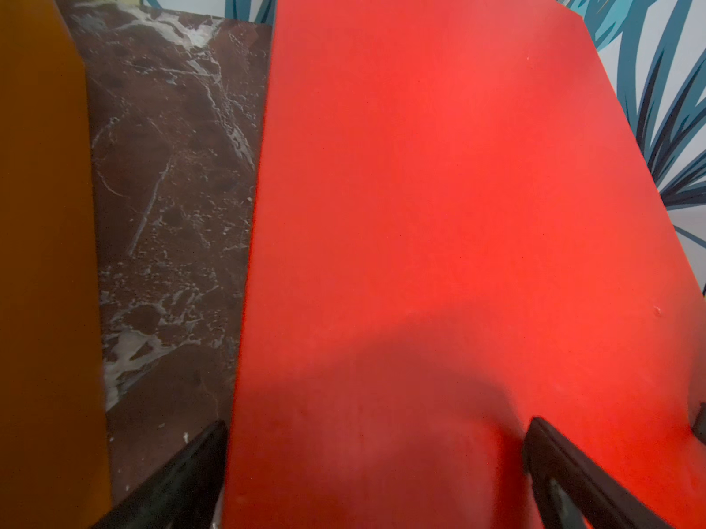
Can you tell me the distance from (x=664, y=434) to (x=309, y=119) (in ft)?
0.626

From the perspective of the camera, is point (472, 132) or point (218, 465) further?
point (472, 132)

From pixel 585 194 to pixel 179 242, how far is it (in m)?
0.244

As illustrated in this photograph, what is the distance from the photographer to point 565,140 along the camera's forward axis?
0.164 m

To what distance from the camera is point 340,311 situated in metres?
0.091

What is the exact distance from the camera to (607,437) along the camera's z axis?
10.6 cm

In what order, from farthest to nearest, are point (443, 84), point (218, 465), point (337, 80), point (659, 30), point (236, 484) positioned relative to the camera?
point (659, 30) → point (443, 84) → point (337, 80) → point (218, 465) → point (236, 484)

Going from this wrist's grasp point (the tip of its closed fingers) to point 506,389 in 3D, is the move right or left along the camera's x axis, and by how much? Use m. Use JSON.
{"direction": "right", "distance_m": 0.046}

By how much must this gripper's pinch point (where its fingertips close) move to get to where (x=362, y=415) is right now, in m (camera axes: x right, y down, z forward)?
(-0.005, -0.010, -0.012)

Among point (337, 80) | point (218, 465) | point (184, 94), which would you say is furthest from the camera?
point (184, 94)

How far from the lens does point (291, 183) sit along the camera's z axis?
10.1 centimetres

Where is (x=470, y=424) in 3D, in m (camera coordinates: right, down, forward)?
(0.038, 0.048, 0.092)

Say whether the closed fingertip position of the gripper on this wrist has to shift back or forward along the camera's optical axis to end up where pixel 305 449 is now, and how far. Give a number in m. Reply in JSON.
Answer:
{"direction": "back", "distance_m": 0.018}

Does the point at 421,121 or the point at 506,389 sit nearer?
the point at 506,389

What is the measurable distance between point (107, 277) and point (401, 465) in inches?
7.37

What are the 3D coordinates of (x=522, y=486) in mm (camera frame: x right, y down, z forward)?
(53, 65, 89)

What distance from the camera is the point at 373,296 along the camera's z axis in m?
0.095

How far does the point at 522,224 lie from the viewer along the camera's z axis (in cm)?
13.0

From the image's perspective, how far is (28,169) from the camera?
0.128m

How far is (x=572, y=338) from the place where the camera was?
0.118 meters

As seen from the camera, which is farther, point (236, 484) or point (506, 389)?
point (506, 389)

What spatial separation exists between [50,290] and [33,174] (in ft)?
0.146

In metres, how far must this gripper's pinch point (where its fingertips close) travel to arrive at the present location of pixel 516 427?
0.048

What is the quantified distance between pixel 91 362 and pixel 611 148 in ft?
1.033

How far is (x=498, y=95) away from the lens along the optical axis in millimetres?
157

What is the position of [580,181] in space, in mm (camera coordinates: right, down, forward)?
(128, -44, 157)

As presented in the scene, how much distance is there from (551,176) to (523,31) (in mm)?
113
